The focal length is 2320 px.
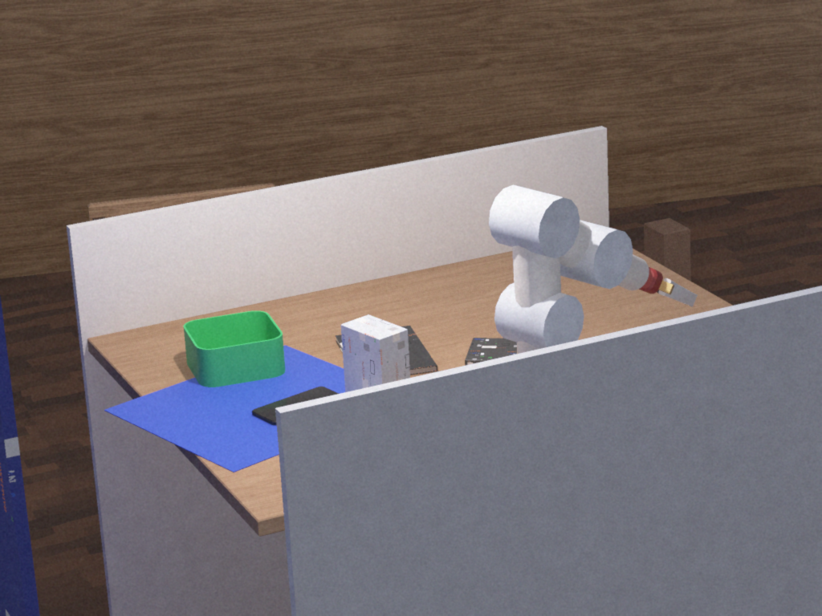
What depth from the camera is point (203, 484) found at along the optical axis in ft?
14.78

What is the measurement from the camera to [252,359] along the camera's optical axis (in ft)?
13.30

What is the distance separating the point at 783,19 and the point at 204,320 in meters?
3.79

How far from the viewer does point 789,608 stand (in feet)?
12.56

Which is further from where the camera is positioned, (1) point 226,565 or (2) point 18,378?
(2) point 18,378

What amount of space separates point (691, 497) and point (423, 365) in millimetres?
612

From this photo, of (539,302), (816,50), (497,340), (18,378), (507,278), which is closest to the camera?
(539,302)

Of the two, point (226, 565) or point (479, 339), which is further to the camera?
point (226, 565)

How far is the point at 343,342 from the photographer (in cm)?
385.1

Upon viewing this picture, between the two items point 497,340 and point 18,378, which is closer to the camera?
point 497,340

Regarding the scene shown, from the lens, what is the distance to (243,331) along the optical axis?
4.20 metres

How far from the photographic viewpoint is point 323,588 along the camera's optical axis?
3435mm

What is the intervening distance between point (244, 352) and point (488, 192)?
0.75 meters

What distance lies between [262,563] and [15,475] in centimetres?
132.9

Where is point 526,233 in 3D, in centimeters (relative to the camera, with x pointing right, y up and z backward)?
(18.2, 11.7, -362.7)

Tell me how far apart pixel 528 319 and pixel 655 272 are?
0.29 metres

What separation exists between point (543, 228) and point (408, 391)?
39.3cm

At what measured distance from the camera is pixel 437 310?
14.258ft

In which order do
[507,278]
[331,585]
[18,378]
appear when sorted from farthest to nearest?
1. [18,378]
2. [507,278]
3. [331,585]

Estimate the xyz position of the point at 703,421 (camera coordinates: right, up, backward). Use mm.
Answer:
(459, -178, -3635)

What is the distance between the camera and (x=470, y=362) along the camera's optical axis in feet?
13.05

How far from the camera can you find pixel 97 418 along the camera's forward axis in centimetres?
436.7

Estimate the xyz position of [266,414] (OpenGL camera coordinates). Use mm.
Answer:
(-244, -179, -3906)
